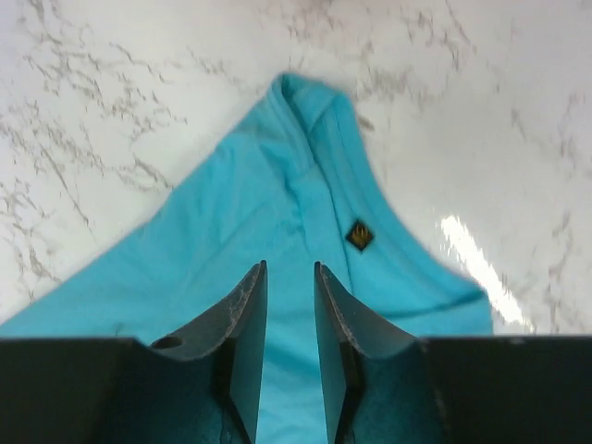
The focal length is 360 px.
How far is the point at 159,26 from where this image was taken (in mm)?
282

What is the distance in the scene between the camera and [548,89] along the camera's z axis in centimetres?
21.7

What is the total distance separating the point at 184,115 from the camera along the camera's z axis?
0.924 feet

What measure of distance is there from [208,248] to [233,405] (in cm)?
21.0

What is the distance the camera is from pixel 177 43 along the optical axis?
27.9 centimetres

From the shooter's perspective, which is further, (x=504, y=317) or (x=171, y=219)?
(x=171, y=219)

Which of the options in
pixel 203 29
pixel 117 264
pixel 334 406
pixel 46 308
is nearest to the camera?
pixel 334 406

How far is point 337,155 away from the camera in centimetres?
25.0

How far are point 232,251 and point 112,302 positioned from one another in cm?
12.4

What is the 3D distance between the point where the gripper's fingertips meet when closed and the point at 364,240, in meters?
0.109

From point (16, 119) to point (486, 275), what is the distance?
16.14 inches

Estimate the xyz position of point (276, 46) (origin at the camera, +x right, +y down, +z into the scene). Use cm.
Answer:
(-1.3, -12.7, 25.9)

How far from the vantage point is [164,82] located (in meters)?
0.284

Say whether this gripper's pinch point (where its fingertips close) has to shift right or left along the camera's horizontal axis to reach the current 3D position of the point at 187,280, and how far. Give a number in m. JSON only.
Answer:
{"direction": "left", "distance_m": 0.081}

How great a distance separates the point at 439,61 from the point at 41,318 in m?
0.392

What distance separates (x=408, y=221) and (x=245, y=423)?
7.36 inches

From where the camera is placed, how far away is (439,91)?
233 millimetres

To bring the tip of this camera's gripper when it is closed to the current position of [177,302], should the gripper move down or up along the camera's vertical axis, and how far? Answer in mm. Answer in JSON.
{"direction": "down", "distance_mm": 42}

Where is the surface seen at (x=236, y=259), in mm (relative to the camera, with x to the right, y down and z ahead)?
(-43, 27, 268)

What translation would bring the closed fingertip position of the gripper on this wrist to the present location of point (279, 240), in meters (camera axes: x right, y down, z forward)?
(-0.008, -0.008, 0.111)

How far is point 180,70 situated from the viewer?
28.0 cm

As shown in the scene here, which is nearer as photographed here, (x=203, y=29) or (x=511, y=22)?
(x=511, y=22)

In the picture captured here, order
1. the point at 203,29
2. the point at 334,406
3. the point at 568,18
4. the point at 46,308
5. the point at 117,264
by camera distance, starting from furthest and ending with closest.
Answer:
the point at 46,308 > the point at 117,264 > the point at 203,29 > the point at 568,18 > the point at 334,406

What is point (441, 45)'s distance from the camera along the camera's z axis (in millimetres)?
231

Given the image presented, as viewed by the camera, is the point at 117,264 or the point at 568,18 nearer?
the point at 568,18

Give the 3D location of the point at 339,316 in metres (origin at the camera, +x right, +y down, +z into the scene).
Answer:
(0.012, 0.024, 0.091)

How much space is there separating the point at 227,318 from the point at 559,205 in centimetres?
22.4
